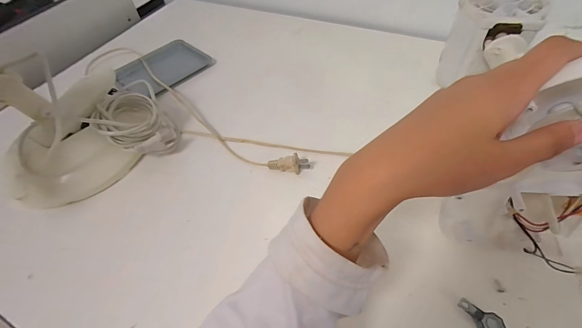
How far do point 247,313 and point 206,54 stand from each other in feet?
1.689

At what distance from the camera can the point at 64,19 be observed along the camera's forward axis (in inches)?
21.64

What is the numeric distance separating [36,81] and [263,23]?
0.402 meters

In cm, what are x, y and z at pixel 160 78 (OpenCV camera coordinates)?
(-23.5, -15.3, 50.9)

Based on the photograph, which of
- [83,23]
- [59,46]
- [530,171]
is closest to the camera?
[530,171]

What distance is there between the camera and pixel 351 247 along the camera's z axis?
170 millimetres

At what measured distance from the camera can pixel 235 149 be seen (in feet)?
1.352

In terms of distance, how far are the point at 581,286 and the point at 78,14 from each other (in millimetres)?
892

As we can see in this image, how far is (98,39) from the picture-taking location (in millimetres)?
641

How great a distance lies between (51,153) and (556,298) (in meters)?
0.560

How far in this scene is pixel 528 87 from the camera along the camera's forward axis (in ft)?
0.489

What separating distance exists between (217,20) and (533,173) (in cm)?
60.8

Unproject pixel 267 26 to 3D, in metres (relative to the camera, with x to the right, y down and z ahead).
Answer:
(-0.050, -0.287, 0.590)

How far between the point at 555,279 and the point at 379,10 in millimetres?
508

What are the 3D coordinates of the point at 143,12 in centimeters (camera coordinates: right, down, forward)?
(-38.9, -39.9, 74.5)

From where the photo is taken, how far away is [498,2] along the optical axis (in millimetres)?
359

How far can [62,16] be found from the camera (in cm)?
54.6

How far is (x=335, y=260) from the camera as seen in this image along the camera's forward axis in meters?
0.159

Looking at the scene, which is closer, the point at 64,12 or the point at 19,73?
the point at 19,73

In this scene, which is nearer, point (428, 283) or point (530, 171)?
point (530, 171)

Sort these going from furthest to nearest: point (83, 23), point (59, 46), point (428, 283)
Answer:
point (83, 23) → point (59, 46) → point (428, 283)

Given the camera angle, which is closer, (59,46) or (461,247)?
(461,247)

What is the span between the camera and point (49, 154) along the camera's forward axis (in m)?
0.334
